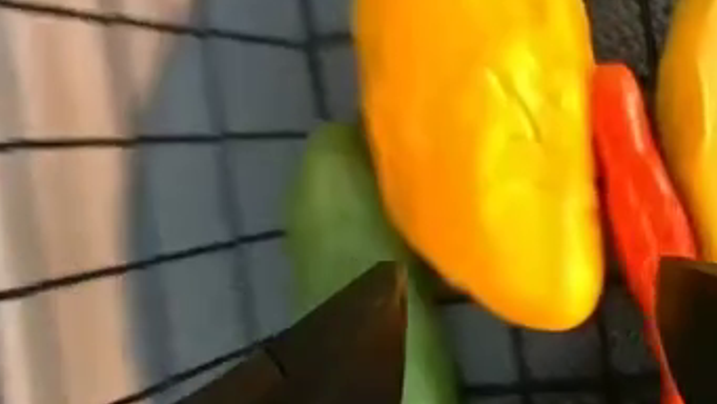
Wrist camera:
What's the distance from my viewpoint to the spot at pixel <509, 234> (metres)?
0.148 m.
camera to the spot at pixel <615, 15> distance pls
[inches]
7.2 in.
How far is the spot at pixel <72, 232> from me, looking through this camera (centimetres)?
26.1 cm.
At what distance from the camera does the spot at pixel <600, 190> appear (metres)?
0.150 m.
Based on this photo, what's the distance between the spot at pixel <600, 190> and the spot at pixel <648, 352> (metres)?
0.060 m.
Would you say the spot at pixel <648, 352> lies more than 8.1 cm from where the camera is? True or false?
True.
